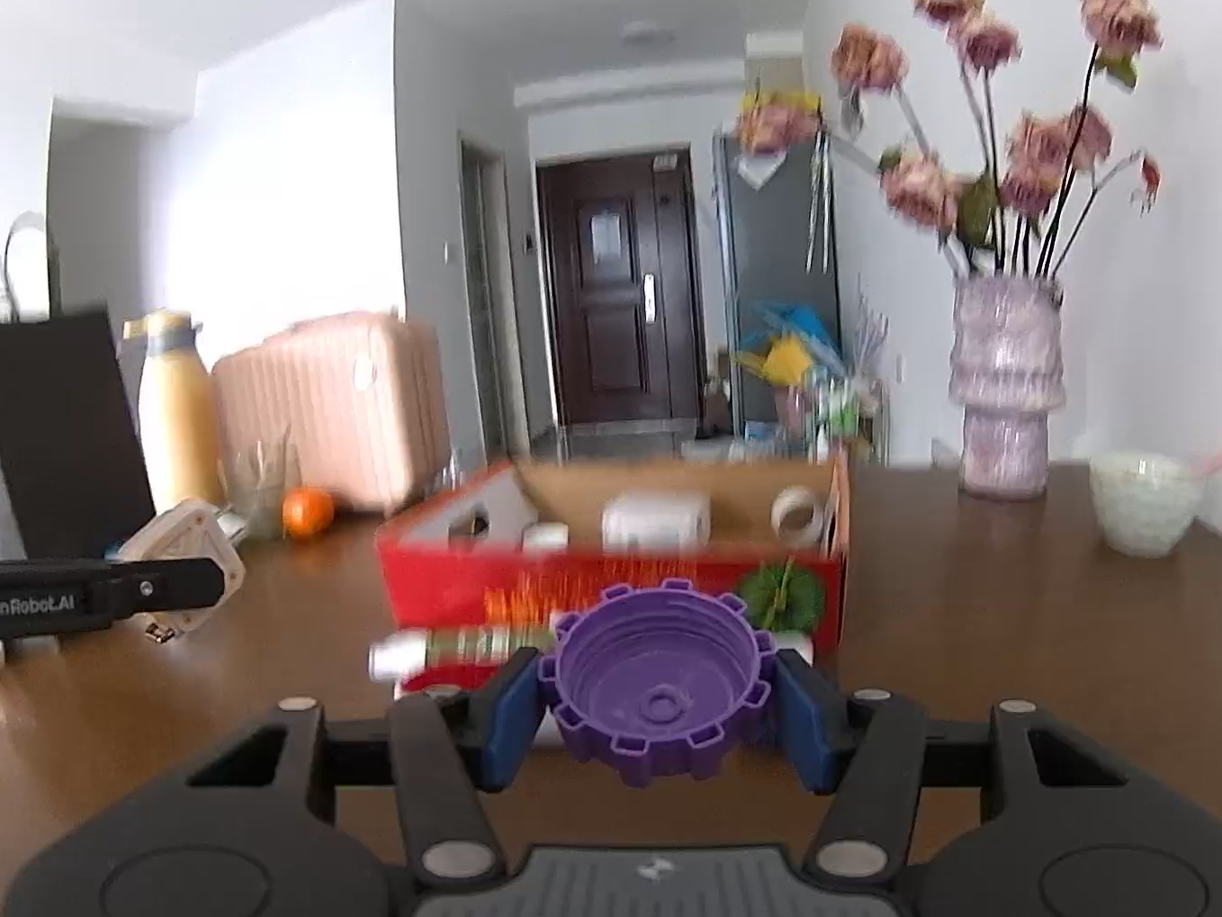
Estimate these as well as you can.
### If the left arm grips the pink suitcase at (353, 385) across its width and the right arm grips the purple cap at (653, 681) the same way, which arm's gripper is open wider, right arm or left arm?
left arm

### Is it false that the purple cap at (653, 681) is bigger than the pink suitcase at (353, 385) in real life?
yes

